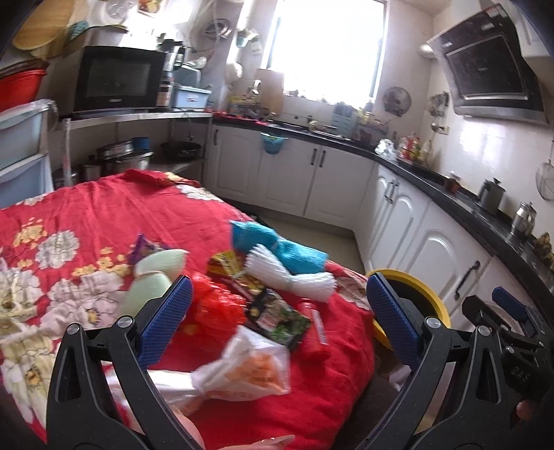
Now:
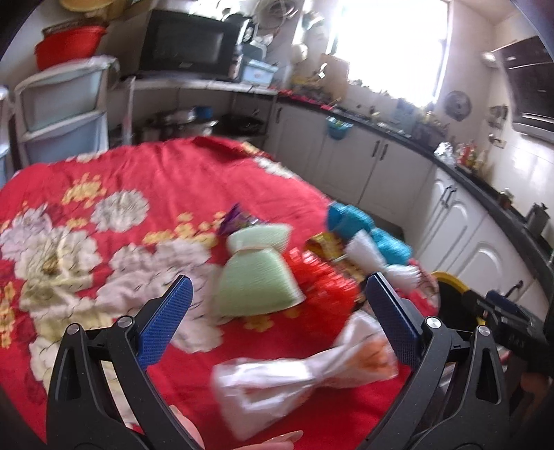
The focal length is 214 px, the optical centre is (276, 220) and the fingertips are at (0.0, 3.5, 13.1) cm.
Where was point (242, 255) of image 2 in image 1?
[138, 280]
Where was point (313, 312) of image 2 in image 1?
[200, 328]
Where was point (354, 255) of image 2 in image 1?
[253, 270]
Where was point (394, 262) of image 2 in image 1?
[303, 271]
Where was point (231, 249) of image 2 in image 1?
[135, 276]
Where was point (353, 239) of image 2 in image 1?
[250, 254]
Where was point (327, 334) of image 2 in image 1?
[216, 348]
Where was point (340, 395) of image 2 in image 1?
[238, 408]
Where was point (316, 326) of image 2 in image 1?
[206, 341]
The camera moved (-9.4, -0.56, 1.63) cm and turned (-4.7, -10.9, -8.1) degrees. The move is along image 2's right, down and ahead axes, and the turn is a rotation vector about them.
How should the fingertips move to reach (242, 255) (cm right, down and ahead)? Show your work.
Same point in image 1: (138, 280)
Lens distortion: too large to triangulate
Estimated depth: about 23.1 cm
Right of the camera: about -3.8 cm
Down from the camera: about 3.9 cm
Offset = (right, down, depth) - fingertips = (-3.8, 3.9, 23.1) - (0.0, 3.5, 13.1) = (-3.8, 0.4, 10.0) cm
Would closing now pinch that exact spot? no
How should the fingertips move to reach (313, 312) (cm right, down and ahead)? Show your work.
Same point in image 1: (200, 328)
Lens distortion: too large to triangulate
Estimated depth: about 20.0 cm
Right of the camera: about 3.7 cm
Down from the camera: about 9.3 cm
Offset = (right, down, depth) - fingertips = (3.7, 9.3, 20.0) - (0.0, 3.5, 13.1) = (3.7, 5.8, 6.9) cm
Would closing now pinch that exact spot? no
